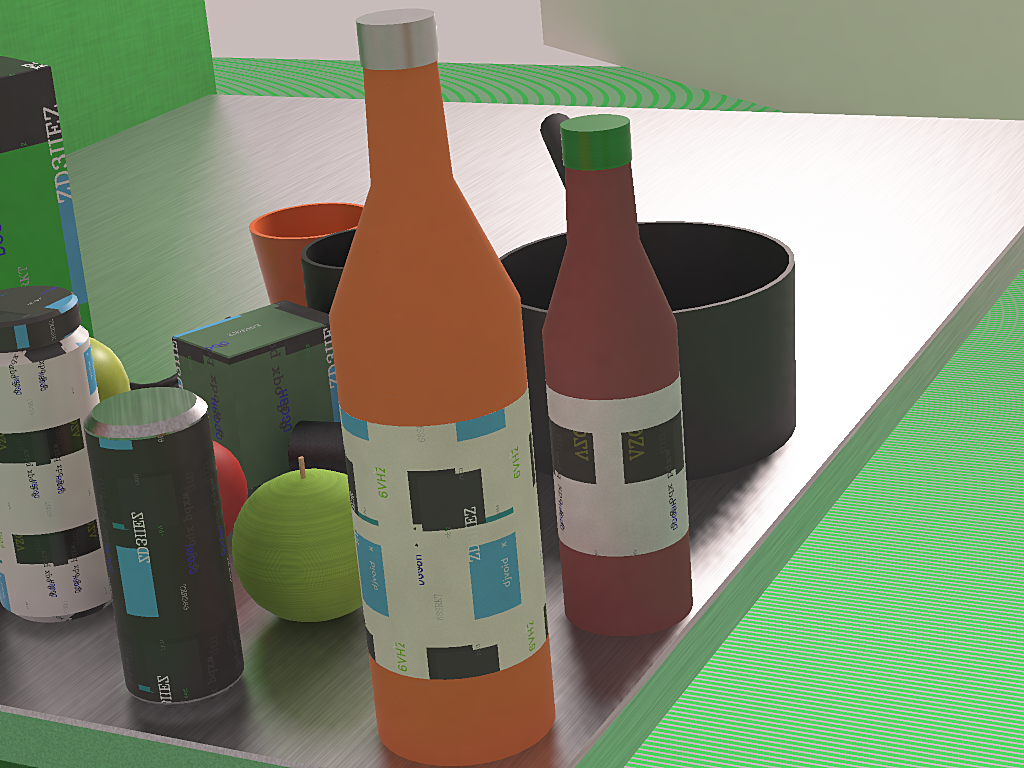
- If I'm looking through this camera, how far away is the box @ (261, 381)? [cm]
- 115.4 cm
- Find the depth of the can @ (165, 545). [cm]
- 90.9 cm
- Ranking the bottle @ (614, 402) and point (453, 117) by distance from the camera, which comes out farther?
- point (453, 117)
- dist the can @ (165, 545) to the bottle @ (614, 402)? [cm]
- 20.2 cm
